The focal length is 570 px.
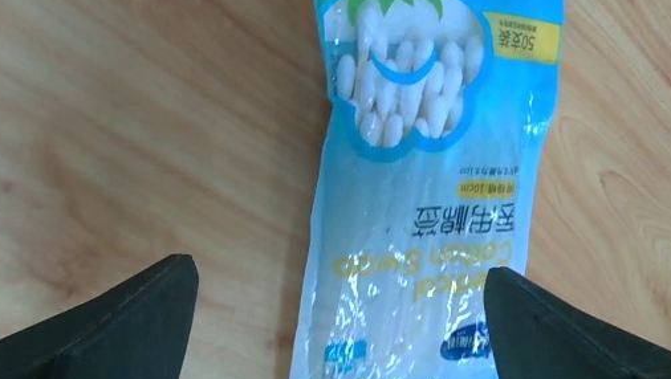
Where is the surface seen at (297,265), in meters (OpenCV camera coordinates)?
(-0.012, 0.024, 0.181)

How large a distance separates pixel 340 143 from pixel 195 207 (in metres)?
0.046

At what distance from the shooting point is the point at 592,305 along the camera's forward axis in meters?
0.232

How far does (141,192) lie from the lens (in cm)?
16.0

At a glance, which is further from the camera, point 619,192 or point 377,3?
point 619,192

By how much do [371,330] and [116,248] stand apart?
83 millimetres

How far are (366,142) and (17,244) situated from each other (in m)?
0.098

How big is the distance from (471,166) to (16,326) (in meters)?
0.140

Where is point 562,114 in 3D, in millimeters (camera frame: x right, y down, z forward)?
(83, -27, 208)

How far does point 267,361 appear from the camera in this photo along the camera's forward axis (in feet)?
0.603

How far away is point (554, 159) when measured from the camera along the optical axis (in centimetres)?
21.0

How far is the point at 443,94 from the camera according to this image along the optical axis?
0.567 ft

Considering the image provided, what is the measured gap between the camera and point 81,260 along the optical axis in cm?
15.7

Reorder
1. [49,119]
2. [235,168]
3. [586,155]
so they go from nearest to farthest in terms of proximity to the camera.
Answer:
[49,119] → [235,168] → [586,155]

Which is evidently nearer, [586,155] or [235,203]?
[235,203]

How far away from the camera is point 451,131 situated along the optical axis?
0.576 ft

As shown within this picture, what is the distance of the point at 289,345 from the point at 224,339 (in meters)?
0.022

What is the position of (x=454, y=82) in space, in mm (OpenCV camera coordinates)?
(36, -32, 173)

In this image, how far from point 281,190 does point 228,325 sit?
0.045 meters

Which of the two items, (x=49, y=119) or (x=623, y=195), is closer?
(x=49, y=119)

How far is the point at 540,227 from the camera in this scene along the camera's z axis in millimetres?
214

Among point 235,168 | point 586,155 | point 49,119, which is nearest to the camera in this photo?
point 49,119

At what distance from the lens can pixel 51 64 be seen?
146mm
